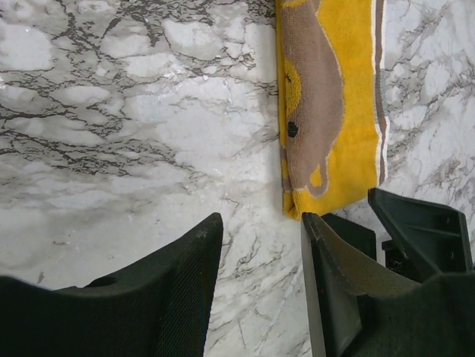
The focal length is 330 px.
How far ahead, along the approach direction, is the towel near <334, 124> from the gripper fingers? Approx. 134 millimetres.
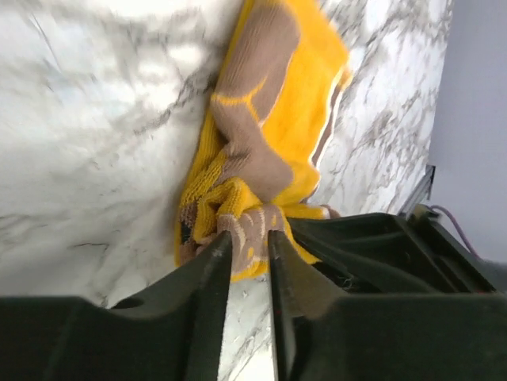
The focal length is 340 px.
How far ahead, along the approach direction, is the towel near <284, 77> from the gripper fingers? Approx. 105 millimetres.
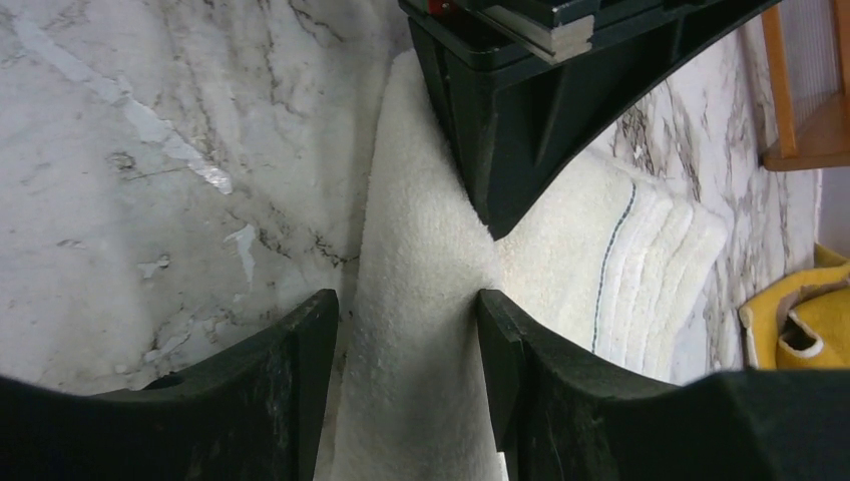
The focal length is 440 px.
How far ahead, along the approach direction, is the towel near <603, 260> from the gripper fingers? Approx. 49 millimetres.
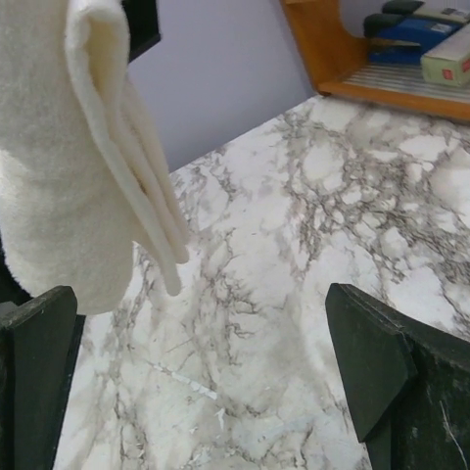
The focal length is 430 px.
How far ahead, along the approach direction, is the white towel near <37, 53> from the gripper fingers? Approx. 27 millimetres.
